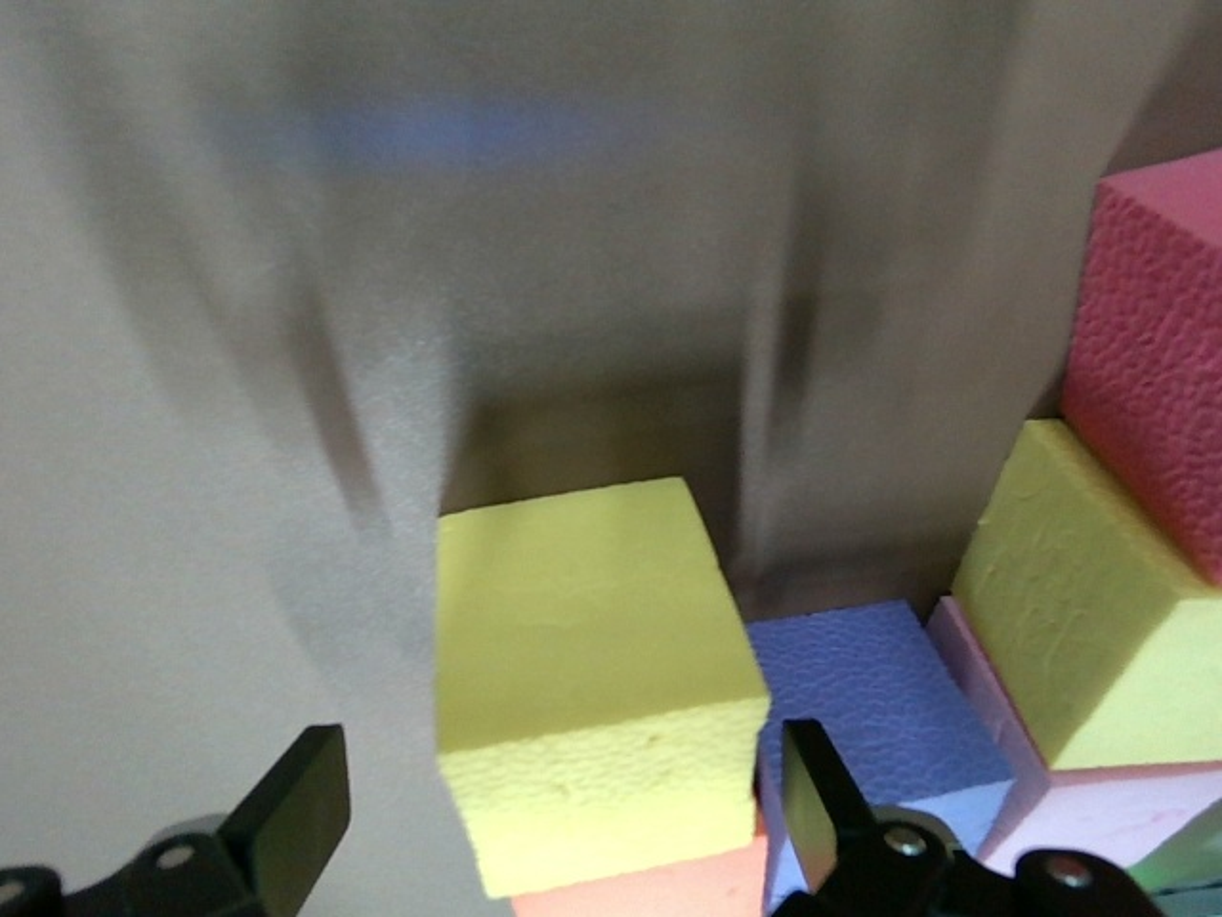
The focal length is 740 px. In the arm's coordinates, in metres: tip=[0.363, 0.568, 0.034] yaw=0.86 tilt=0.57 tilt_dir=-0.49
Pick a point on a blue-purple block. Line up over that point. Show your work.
Blue-purple block: pixel (860, 669)
Going straight down, the gripper lands at: (566, 730)
Error right in the picture ~ 0.081 m
Error up in the picture ~ -0.022 m (measured parallel to the ground, though from here the point appears above the landing spot)
Picture right, in the arm's axes = (cos(yaw), sin(yaw)) = (cos(0.86), sin(0.86)) = (0.652, 0.758)
Picture up, in the arm's axes = (-sin(yaw), cos(yaw)) = (-0.758, 0.652)
Move = error right * picture right + error up * picture up = 0.081 * (0.652, 0.758) + (-0.022) * (-0.758, 0.652) = (0.069, 0.047) m
Goal = tip + move = (0.363, 0.568) + (0.069, 0.047) = (0.432, 0.615) m
Distance to move = sqrt(0.069**2 + 0.047**2) = 0.083 m
Lined up before the move (within 0.02 m)? 0.083 >= 0.02, so no
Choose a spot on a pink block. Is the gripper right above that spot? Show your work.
Pink block: pixel (1142, 377)
Going straight down, the gripper lands at: (566, 730)
Error right in the picture ~ 0.123 m
Error up in the picture ~ 0.069 m
Picture right, in the arm's axes = (cos(yaw), sin(yaw)) = (cos(0.86), sin(0.86)) = (0.652, 0.758)
Picture up, in the arm's axes = (-sin(yaw), cos(yaw)) = (-0.758, 0.652)
Move = error right * picture right + error up * picture up = 0.123 * (0.652, 0.758) + 0.069 * (-0.758, 0.652) = (0.028, 0.138) m
Goal = tip + move = (0.363, 0.568) + (0.028, 0.138) = (0.391, 0.706) m
Distance to move = sqrt(0.028**2 + 0.138**2) = 0.141 m
Lined up (within 0.02 m)? 0.141 >= 0.02, so no
